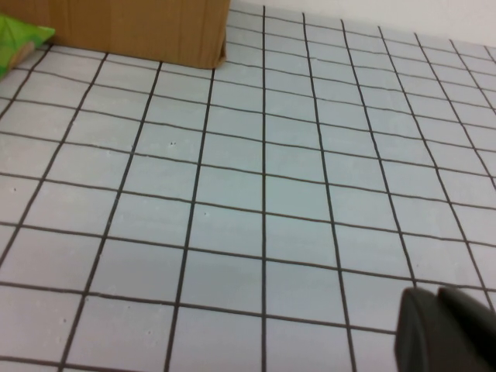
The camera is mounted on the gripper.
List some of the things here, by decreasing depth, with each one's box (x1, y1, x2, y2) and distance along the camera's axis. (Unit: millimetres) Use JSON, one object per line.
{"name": "brown cardboard box", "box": [0, 0, 229, 68], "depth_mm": 390}
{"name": "green plastic bag", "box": [0, 14, 55, 79], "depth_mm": 345}

